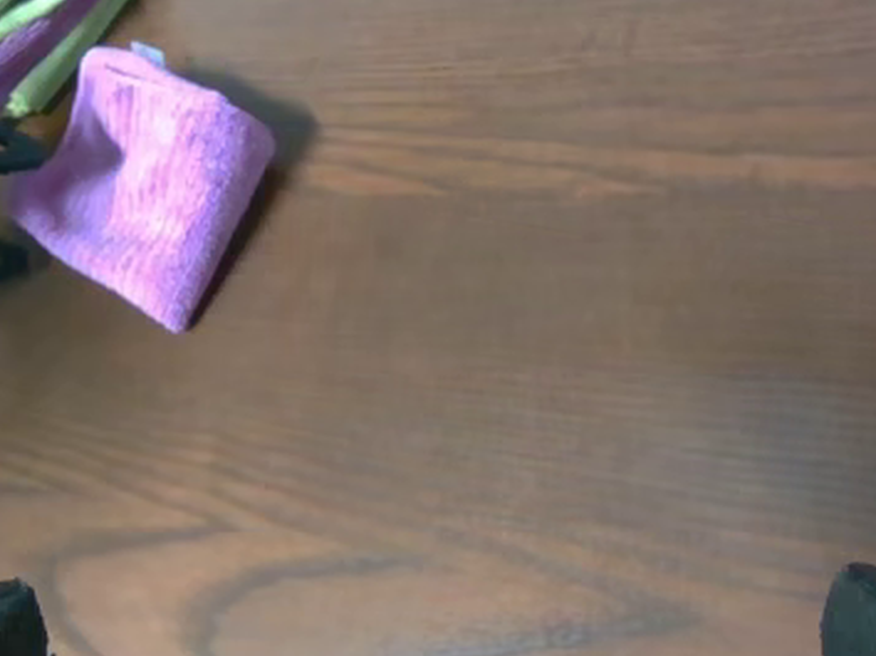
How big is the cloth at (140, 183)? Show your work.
Real size ≈ 11.3 cm
Edges: (87, 273), (199, 87)
Size in pixels = √((199 - 87)² + (273 - 87)²) = 217 px
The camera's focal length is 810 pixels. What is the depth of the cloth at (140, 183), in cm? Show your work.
Distance = focal length × real size / size in pixels = 810 × 11.3 / 217 = 42.2 cm
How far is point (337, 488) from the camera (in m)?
0.345
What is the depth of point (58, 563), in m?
0.380
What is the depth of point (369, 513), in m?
0.334
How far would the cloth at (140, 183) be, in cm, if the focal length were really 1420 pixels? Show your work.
Distance = focal length × real size / size in pixels = 1420 × 11.3 / 217 = 73.9 cm
